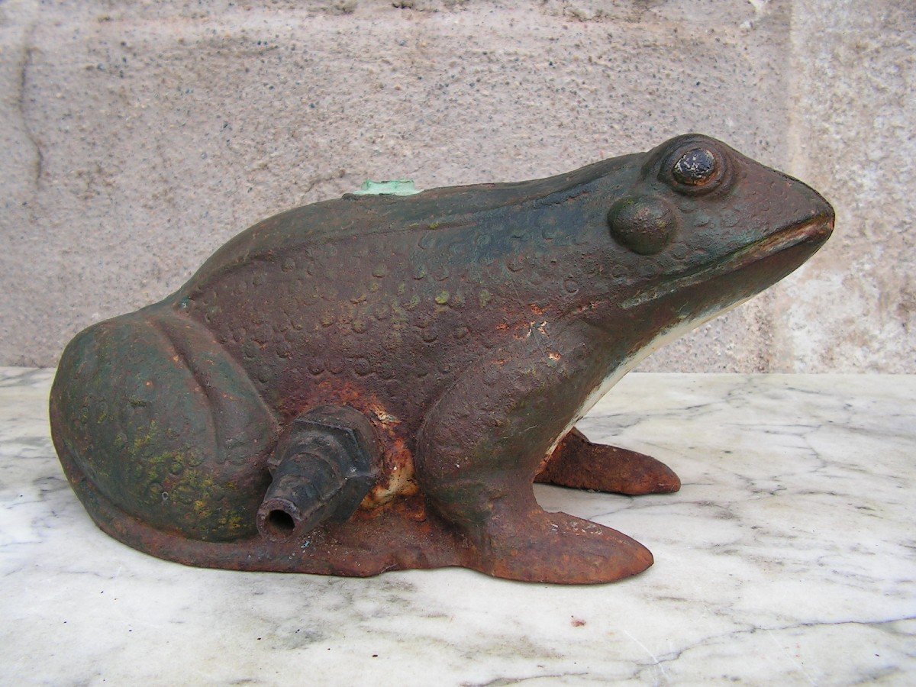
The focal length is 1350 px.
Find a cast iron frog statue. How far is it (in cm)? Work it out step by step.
Location: (418, 371)
Endpoints: (78, 486), (830, 223)
Size in the image = √((830 - 78)² + (486 - 223)²) = 797 px
Physical size ≈ 23.0 cm
Distance from the camera = focal length · physical size / size in the image = 1350 · 23.0 / 797 = 39.0 cm
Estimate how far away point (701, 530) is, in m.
0.41
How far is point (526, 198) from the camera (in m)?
0.40
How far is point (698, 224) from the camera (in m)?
0.38
